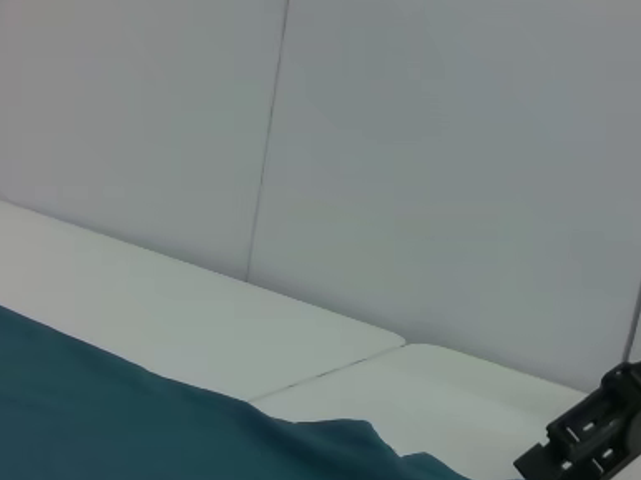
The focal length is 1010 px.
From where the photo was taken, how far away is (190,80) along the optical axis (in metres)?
1.069

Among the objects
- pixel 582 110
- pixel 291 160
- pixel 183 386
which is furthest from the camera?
pixel 291 160

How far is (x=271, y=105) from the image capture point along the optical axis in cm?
102.2

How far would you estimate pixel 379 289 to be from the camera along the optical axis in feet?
3.213

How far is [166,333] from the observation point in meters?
0.817

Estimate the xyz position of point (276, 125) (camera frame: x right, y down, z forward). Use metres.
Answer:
(-0.044, -0.116, 1.021)

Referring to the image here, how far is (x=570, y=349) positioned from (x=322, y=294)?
0.815 feet

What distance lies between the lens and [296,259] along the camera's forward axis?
102.2 centimetres

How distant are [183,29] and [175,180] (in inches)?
6.26

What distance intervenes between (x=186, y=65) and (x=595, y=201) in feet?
1.471

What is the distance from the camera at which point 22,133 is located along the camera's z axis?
1.185 meters

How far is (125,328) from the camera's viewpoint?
81.1cm

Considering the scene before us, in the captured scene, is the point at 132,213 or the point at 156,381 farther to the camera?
the point at 132,213

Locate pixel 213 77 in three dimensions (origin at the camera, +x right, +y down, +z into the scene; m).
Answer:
(-0.111, -0.169, 1.054)

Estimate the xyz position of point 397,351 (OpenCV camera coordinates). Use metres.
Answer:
(0.068, 0.099, 0.895)

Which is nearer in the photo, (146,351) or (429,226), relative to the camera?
(146,351)

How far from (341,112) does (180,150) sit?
0.649 ft

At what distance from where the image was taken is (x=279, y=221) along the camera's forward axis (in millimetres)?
1028

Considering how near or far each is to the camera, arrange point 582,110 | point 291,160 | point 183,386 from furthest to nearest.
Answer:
point 291,160 > point 582,110 > point 183,386

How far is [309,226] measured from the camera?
1011mm

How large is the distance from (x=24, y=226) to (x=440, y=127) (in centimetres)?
47.1

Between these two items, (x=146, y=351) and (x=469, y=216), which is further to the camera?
(x=469, y=216)

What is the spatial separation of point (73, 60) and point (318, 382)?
1.836ft
